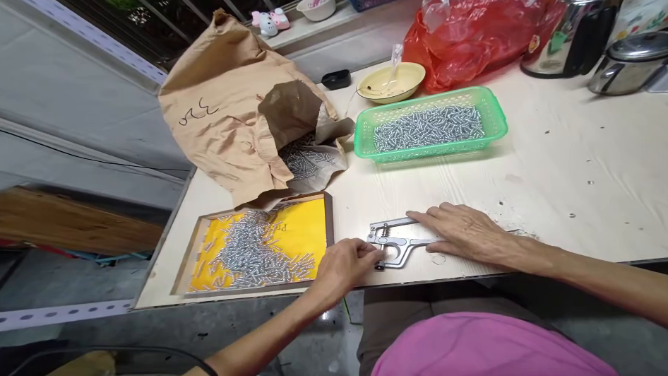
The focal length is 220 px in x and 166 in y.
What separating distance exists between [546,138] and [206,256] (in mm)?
754

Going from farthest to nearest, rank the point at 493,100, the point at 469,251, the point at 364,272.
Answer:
the point at 493,100
the point at 364,272
the point at 469,251

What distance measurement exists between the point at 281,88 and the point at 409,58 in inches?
14.20

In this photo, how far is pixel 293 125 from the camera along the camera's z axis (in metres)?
0.514

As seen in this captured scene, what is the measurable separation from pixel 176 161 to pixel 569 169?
1.520 m

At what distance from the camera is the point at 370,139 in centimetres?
49.8

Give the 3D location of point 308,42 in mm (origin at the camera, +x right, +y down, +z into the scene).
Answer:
(-70, -545, 651)

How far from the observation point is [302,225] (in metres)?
0.471

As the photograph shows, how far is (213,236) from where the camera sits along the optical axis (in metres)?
0.574

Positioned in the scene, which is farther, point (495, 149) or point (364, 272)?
point (495, 149)

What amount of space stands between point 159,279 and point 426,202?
0.653 m

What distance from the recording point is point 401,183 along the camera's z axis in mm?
422

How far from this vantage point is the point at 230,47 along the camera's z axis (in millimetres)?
581

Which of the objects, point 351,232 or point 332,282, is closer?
point 332,282

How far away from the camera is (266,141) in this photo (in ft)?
1.377

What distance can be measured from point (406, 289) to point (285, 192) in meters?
0.391

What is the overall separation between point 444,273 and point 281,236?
318 millimetres

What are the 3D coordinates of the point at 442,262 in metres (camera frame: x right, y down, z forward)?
(0.164, 0.150, 0.315)

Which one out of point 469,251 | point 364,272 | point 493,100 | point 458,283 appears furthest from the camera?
point 458,283

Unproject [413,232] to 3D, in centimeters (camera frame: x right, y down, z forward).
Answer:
(13.5, 10.1, 36.1)

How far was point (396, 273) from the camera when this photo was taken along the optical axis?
341 millimetres

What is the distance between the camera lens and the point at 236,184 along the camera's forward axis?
0.604 meters

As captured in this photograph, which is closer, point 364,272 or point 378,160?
point 364,272
